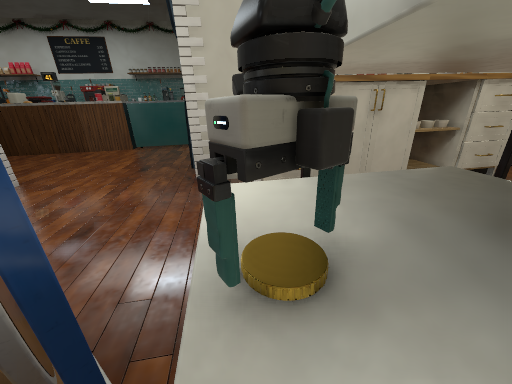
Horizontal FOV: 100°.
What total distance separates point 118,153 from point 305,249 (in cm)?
459.3

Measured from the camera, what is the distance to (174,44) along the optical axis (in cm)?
582.3

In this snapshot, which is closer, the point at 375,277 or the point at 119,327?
the point at 375,277

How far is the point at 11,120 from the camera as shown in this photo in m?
3.82

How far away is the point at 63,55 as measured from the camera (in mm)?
5525

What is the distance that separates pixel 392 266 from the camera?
0.686ft

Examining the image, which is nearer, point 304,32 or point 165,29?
point 304,32

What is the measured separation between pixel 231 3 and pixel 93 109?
11.584ft

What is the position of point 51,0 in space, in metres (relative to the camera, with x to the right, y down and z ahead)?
(-4.190, -3.924, 4.419)

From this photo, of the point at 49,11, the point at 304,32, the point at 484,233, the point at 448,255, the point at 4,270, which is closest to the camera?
the point at 304,32

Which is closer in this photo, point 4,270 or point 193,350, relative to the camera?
point 193,350

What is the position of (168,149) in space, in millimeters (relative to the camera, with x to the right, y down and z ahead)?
(-1697, -824, 4182)

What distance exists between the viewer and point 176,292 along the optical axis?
899 millimetres

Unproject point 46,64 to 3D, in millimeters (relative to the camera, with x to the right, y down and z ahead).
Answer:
(-5397, -3284, 5555)

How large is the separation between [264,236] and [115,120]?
487.6 cm

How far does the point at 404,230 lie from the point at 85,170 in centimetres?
357.3

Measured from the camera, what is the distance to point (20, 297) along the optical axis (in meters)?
0.18

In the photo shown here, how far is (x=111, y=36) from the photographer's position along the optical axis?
18.233ft

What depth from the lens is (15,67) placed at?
532.6cm

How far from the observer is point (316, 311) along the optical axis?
0.544ft

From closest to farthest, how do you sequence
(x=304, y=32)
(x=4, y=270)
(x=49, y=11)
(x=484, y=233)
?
1. (x=304, y=32)
2. (x=4, y=270)
3. (x=484, y=233)
4. (x=49, y=11)

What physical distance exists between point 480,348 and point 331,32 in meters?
0.22

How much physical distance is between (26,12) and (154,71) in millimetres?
2774
